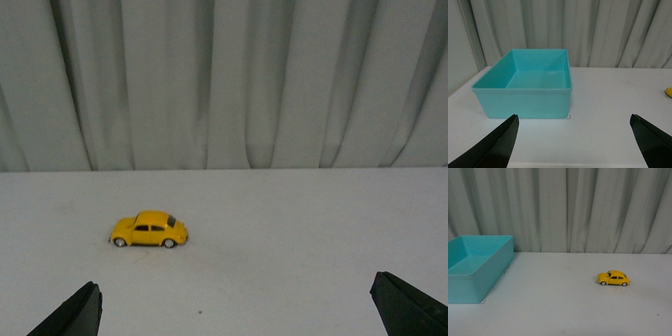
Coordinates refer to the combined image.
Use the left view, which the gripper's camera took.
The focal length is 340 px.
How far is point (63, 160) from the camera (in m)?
0.66
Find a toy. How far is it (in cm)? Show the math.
Location: (150, 231)
Endpoints: (114, 227), (186, 230)
Size in pixels = sqrt((186 - 114)^2 + (230 - 227)^2) = 72 px
Actual size ≈ 10.6 cm
Distance = focal length * actual size / size in pixels = 340 * 10.6 / 72 = 50.1 cm
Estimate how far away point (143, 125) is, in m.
0.63
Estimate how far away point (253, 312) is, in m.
0.42
